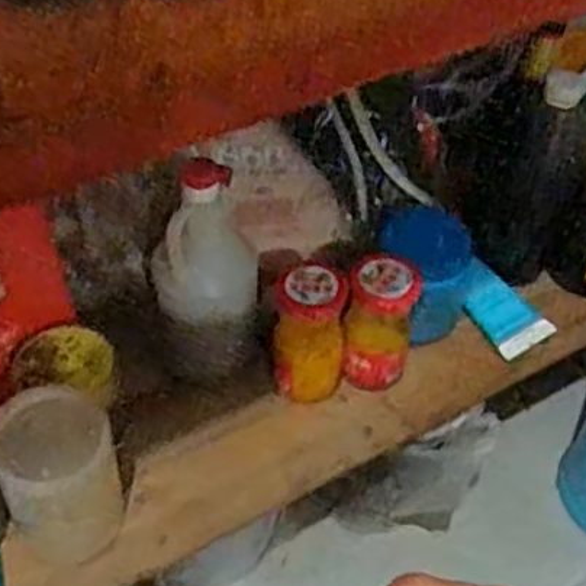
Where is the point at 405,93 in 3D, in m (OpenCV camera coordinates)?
(0.106, -0.188, 0.894)

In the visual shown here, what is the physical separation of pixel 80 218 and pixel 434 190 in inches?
13.22

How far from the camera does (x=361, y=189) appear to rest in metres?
0.921

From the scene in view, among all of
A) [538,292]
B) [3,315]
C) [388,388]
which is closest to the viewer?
[3,315]

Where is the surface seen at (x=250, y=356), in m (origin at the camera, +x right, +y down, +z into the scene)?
(-0.037, 0.055, 0.816)

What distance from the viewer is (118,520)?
0.737 m

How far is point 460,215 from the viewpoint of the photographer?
2.986 ft

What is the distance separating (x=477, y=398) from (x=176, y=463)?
11.21 inches

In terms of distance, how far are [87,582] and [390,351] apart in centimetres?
31.1

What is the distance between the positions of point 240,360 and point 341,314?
0.328 ft

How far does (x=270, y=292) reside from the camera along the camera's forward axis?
0.815 m

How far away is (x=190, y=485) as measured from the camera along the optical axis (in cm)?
76.8

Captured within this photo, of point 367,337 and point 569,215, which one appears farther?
point 569,215

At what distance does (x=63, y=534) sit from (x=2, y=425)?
0.325 feet

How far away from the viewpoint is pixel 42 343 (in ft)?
2.521

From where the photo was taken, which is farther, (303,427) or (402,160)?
(402,160)

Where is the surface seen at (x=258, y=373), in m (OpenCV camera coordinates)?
(-0.030, 0.071, 0.825)

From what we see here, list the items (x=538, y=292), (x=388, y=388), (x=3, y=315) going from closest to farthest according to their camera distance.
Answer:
(x=3, y=315)
(x=388, y=388)
(x=538, y=292)

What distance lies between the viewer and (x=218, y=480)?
77.4 cm

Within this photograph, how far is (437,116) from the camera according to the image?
89.6 cm

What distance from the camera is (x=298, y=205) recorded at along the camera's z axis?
35.77 inches

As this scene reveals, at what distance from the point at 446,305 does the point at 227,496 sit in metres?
0.278
